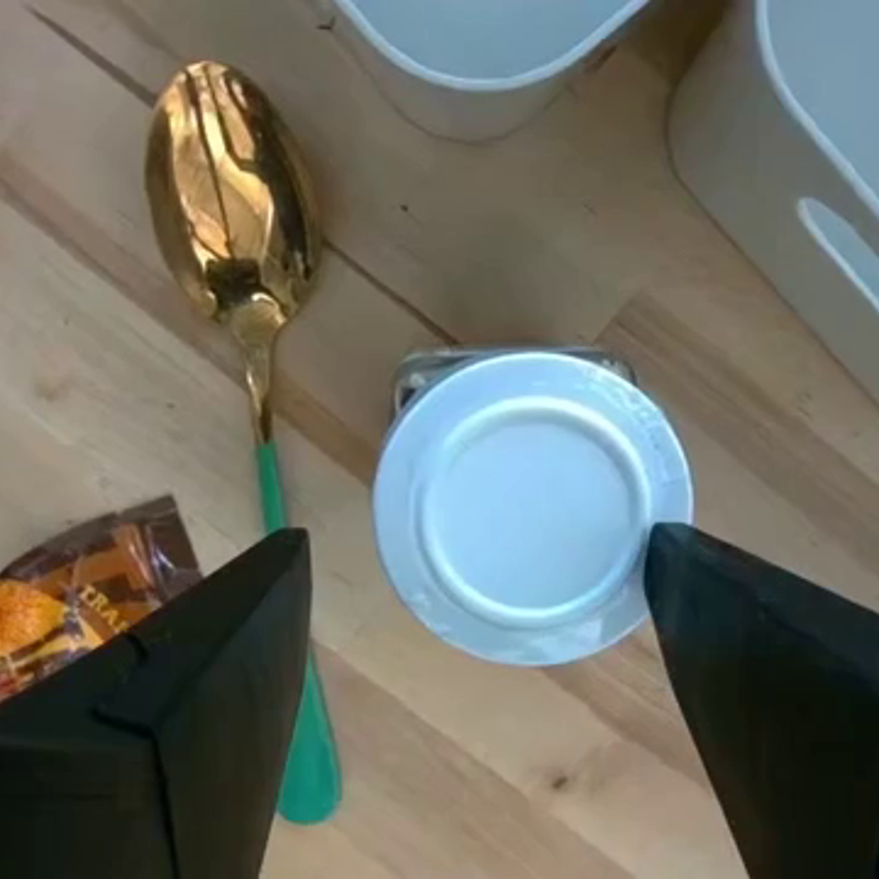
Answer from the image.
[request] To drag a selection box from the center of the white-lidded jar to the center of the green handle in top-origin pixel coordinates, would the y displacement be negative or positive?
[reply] positive
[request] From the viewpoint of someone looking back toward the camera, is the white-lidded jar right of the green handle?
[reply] no
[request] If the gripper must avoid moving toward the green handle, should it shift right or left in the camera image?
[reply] right
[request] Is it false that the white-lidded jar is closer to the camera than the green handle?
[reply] no
